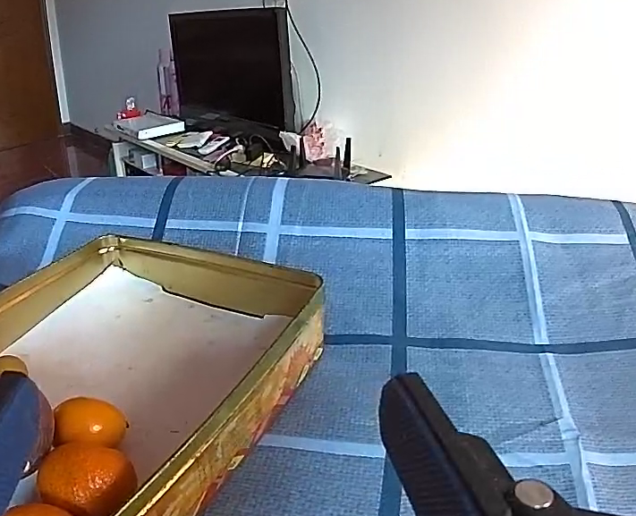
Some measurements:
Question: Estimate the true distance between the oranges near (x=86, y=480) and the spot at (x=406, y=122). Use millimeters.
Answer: 1576 mm.

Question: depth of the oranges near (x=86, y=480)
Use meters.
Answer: 0.206 m.

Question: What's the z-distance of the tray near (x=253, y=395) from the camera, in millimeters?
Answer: 269 mm.

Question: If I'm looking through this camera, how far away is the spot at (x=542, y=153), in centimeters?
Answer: 133.9 cm.

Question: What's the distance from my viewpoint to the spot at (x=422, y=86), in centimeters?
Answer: 156.1 cm.

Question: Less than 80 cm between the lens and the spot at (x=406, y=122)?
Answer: No.

